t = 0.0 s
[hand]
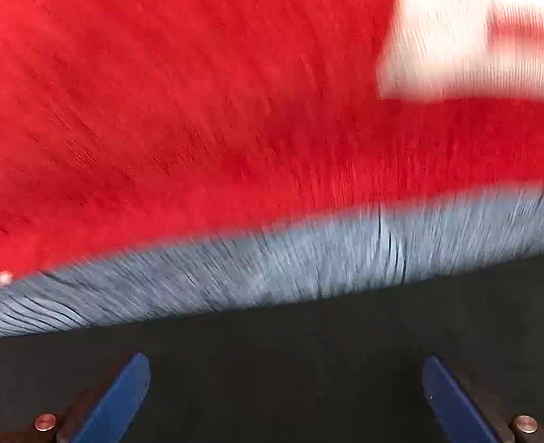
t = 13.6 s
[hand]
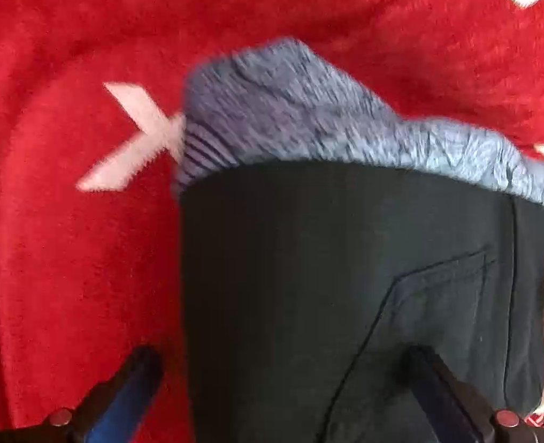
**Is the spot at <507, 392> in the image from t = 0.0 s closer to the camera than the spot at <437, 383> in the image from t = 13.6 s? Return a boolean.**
false

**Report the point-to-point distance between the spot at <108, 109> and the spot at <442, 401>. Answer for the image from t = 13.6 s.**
~0.174 m

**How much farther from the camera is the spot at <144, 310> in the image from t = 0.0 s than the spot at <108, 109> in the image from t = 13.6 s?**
0.049 m

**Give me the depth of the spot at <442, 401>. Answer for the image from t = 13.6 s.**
~0.079 m

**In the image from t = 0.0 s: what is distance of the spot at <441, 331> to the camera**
~0.161 m

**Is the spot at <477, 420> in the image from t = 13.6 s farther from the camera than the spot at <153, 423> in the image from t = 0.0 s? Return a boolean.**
false

